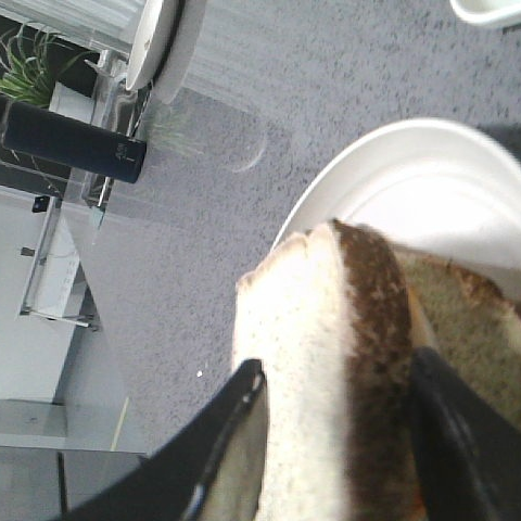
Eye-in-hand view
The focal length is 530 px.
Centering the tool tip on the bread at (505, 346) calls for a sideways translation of 4.4 cm to the right.
